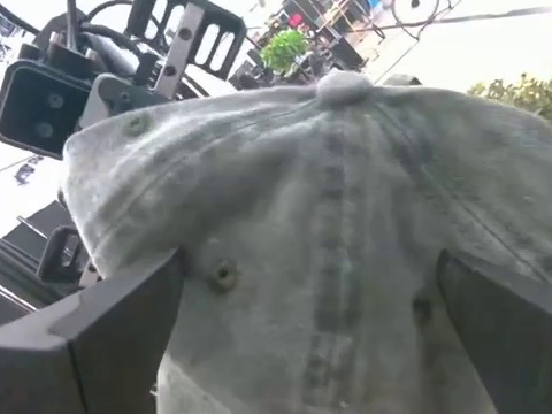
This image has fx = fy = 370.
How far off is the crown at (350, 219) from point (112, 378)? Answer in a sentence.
The segment joining point (112, 378) and the crown at (350, 219) has a length of 2.6 inches.
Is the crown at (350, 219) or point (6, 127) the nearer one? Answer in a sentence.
The crown at (350, 219) and point (6, 127) differ in depth, and the closer of them is the crown at (350, 219).
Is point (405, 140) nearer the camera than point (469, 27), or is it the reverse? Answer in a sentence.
Checking point (405, 140) against point (469, 27), the one with less depth is point (405, 140).
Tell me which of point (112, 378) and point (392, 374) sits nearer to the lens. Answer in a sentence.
Looking at point (112, 378) and point (392, 374), the camera sits closer to point (112, 378).
